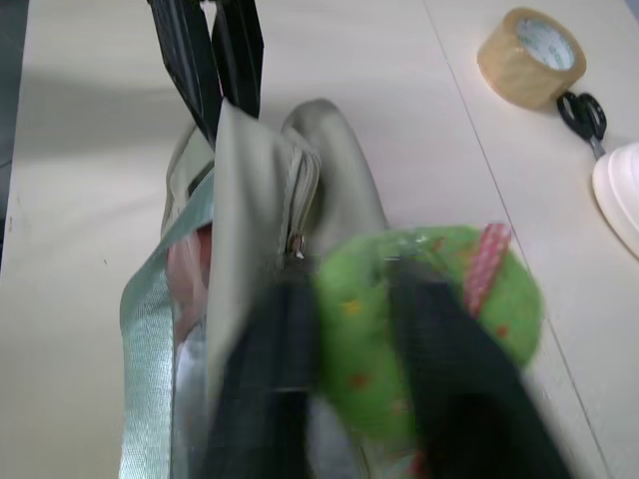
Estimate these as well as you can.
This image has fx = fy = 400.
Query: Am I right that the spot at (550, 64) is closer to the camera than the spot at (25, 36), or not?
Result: No.
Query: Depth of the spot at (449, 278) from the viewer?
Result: 3.3 inches.
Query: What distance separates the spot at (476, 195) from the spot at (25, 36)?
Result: Estimated: 15.1 inches.
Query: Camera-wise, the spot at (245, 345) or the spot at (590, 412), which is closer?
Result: the spot at (245, 345)
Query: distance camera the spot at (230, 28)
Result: 5.6 inches from the camera.
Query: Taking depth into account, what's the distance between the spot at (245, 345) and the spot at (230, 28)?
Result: They're about 4.8 inches apart.
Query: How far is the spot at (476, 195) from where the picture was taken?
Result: Maybe 13.8 inches.
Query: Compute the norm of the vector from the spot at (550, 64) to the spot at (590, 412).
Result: Somewhere around 14.0 inches.
